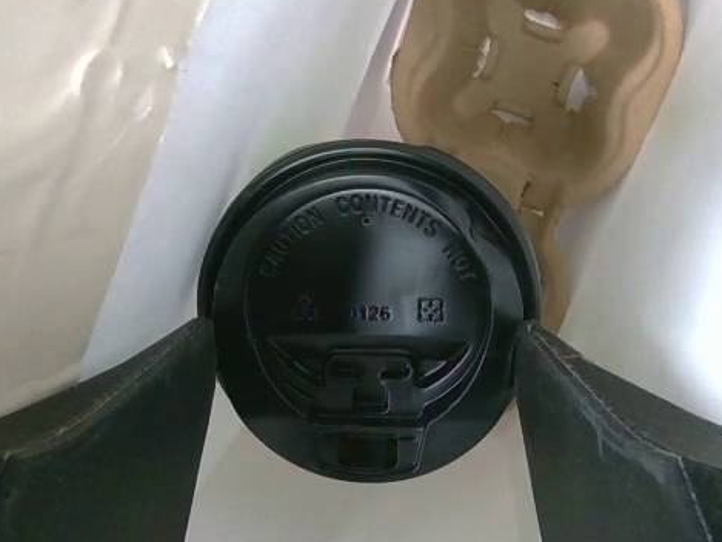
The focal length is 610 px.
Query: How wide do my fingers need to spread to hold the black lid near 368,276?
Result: 76 millimeters.
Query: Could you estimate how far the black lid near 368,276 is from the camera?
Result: 145 millimeters.
